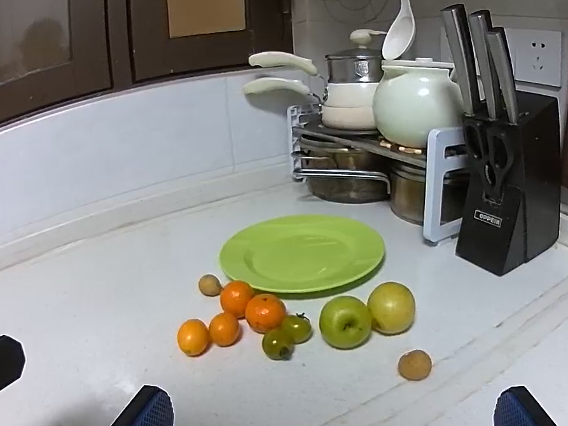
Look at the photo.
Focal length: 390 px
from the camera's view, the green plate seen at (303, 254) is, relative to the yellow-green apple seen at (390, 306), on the left.
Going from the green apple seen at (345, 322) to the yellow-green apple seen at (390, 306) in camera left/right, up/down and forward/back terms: 4 cm to the right, 1 cm up and 1 cm forward.
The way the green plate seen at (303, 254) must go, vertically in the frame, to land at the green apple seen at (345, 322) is down.
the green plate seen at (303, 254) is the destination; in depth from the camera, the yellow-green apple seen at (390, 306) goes farther
